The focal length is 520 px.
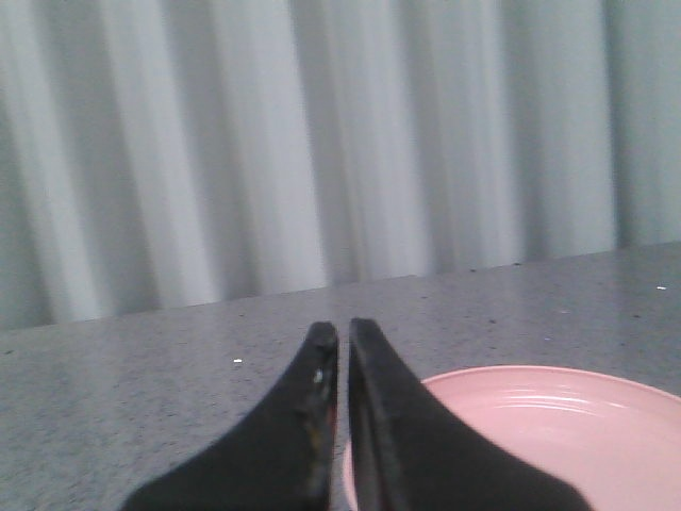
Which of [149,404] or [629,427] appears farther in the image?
[149,404]

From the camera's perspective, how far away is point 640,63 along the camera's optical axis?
704 mm

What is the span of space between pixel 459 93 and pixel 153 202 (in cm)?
42.6

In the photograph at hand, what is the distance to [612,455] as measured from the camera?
0.30 m

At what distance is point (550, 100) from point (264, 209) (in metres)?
0.41

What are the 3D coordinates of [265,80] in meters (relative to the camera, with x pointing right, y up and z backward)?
(-0.096, 0.196, -0.670)

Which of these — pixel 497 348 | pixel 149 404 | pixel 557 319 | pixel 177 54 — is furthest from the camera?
pixel 177 54

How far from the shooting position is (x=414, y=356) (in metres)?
0.48

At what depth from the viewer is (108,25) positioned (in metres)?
0.65

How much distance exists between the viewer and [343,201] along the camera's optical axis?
712 millimetres

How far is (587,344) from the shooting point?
0.47m

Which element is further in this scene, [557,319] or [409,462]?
[557,319]

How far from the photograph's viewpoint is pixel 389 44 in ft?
2.20

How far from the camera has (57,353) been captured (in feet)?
1.87

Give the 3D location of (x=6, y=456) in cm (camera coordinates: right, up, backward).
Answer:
(-23.6, -15.6, -37.3)

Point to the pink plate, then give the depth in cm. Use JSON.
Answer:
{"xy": [553, 427], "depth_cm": 32.9}

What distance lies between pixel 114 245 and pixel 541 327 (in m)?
0.53

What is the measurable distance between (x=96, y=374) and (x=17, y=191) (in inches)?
11.92
